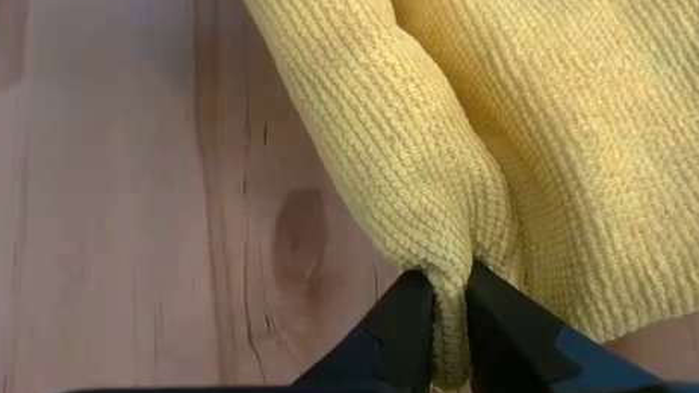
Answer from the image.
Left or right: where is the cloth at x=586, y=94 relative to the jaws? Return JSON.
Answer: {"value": "right"}
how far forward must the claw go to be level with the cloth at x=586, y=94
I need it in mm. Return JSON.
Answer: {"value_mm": 16}
